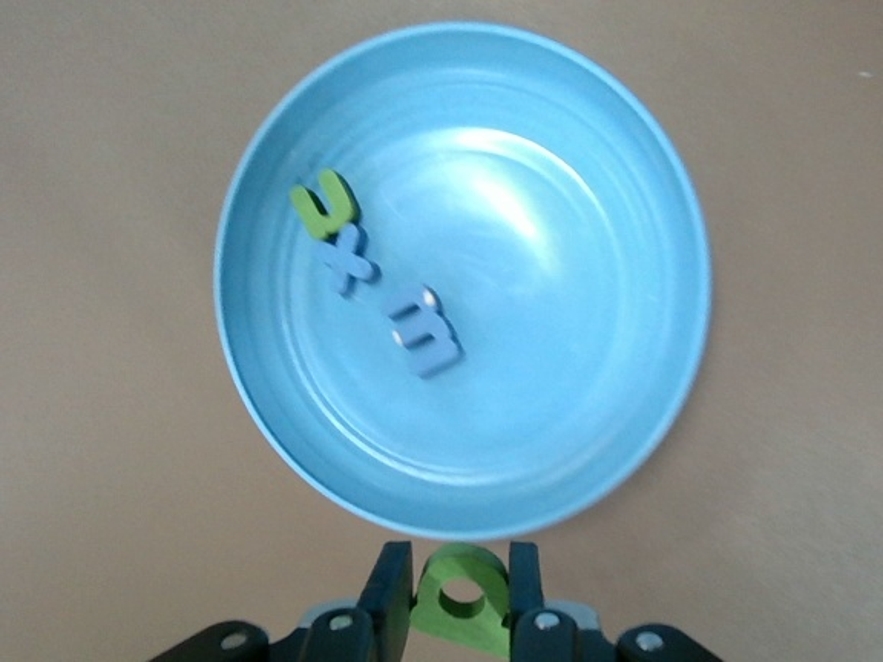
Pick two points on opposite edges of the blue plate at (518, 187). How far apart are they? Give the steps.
Real size ≈ 19.8 cm
Opposite edges: (216, 281), (710, 281)
Size in the image = 710 - 216 = 494 px
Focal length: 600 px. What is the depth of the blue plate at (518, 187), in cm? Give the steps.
Distance = focal length * real size / size in the image = 600 * 19.8 / 494 = 24.0 cm
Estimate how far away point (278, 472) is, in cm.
28.5
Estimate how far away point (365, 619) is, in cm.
11.9
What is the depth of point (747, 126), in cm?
22.8
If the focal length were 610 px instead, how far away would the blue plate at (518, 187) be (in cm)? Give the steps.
Distance = focal length * real size / size in the image = 610 * 19.8 / 494 = 24.4 cm
